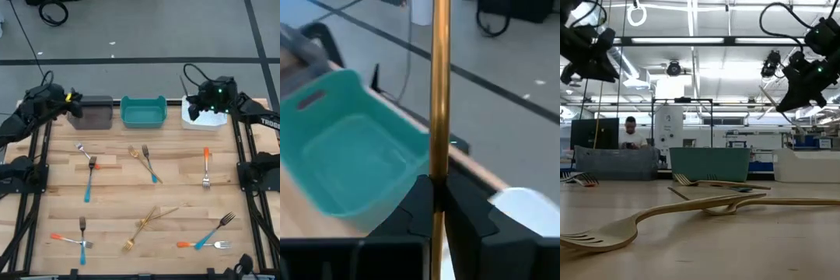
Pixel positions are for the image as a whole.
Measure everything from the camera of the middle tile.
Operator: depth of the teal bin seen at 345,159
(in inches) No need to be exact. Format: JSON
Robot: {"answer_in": 14}
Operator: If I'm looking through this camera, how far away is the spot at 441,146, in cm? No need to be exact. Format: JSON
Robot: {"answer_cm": 10}
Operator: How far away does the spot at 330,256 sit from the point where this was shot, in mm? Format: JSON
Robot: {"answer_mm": 35}
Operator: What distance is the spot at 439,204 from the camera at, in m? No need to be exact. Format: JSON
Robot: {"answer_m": 0.10}
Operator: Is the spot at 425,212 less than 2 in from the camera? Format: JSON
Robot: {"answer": false}
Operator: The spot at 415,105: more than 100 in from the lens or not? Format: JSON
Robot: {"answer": false}
